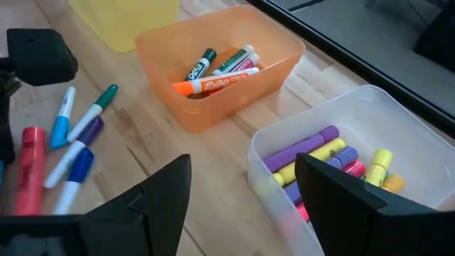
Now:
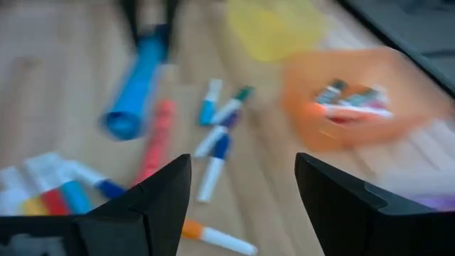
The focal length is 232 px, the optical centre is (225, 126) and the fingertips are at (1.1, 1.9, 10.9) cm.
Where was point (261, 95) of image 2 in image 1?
[128, 90]
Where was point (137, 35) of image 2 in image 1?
out of view
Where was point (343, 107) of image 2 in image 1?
[213, 77]
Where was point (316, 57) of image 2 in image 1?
[171, 33]
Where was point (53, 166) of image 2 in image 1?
out of view
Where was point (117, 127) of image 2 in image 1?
out of view
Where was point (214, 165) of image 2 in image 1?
[69, 190]
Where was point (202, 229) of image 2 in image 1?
out of view
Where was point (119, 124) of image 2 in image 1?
out of view
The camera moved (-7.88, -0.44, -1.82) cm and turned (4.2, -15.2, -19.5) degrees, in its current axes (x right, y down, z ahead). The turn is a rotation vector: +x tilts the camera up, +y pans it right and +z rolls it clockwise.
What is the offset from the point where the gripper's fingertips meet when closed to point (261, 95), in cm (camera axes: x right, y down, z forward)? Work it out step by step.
Same point in image 1: (128, 90)
Lens distortion: small
With the camera's turn undone = (128, 90) rotated by (-4.2, 15.2, 19.5) degrees = (207, 91)
Disparity in x = 207 - 261 = -54 px
Pixels from centre = 207 - 225 = -18 px
Depth = (focal length × move right - pixels from centre × move ahead) / disparity = (232 × (-7.88) - (-18) × (-1.82)) / (-54) = (-1828.16 - 32.76) / (-54) = -1860.92 / (-54) = 34.5 cm
Right of the camera = (x - centre x) × depth / focal length = (261 - 225) × 34.5 / 232 = 5.4 cm
Down from the camera = (y - centre y) × depth / focal length = (95 - 126) × 34.5 / 232 = -4.6 cm
From the fingertips = (right, down, depth) - fingertips = (5.4, -4.6, 34.5) - (1.1, 1.9, 10.9) = (4.3, -6.5, 23.6) cm
Is that point where the fingertips would close? no
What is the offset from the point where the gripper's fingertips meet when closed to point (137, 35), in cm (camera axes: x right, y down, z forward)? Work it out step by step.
Same point in image 1: out of view, so can't triangulate
Depth ≈ 15.4 cm
Right of the camera = (x - centre x) × depth / focal length = (137 - 225) × 15.4 / 232 = -5.8 cm
Down from the camera = (y - centre y) × depth / focal length = (35 - 126) × 15.4 / 232 = -6.0 cm
From the fingertips = (right, down, depth) - fingertips = (-5.8, -6.0, 15.4) - (1.1, 1.9, 10.9) = (-6.9, -7.9, 4.5) cm
Is that point where the fingertips would close? no
